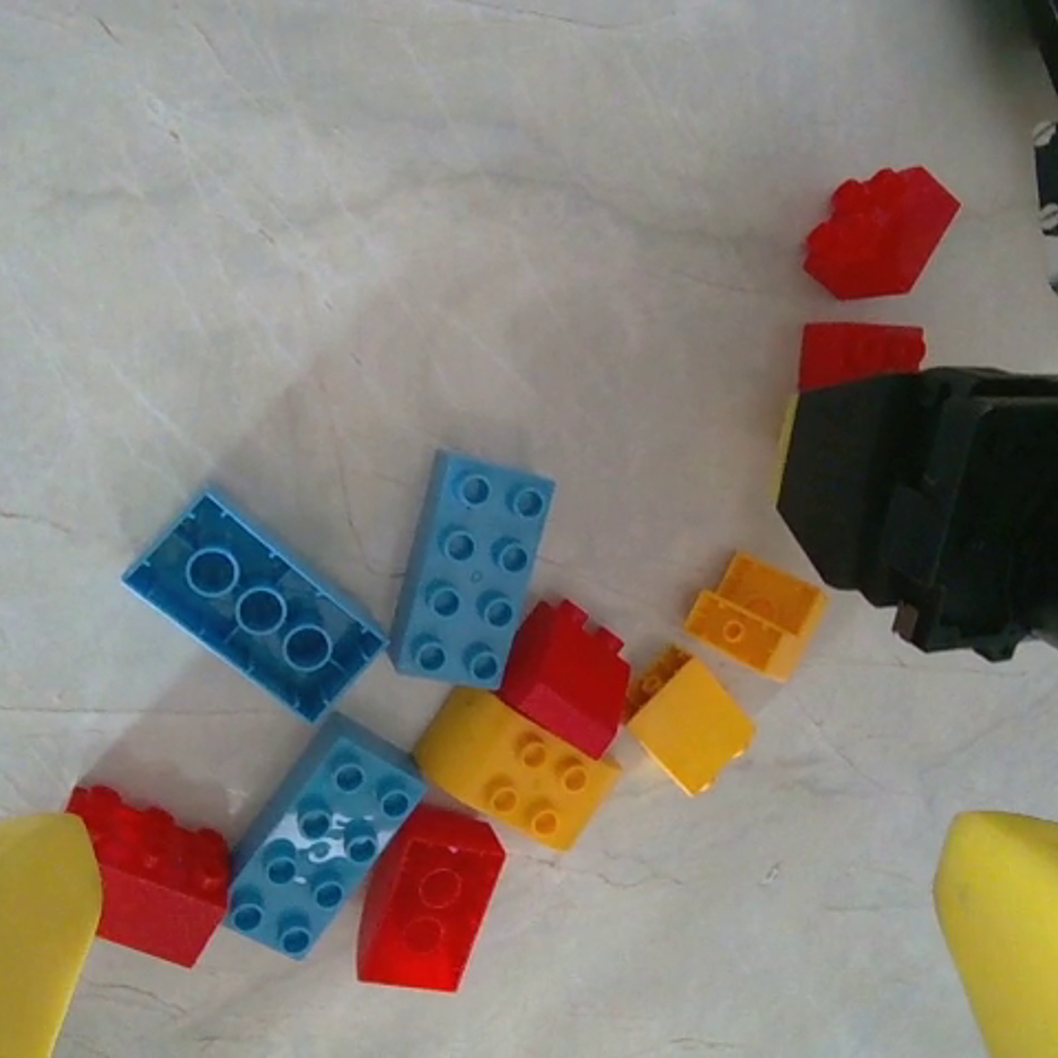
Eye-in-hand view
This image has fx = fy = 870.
Moving sideways at a steady speed, the blue brick at (230, 585) would exit the picture quickest by heading which way, right or left?
left

If you removed whichever of the blue brick at (230, 585) or the yellow brick at (486, 754) is further left in the image, which would remain?
the yellow brick

To close the gap between the red lego at (162, 869) and the yellow brick at (486, 754) by moving only the red lego at (162, 869), which way should the arm slide it in the image, right or left?
right

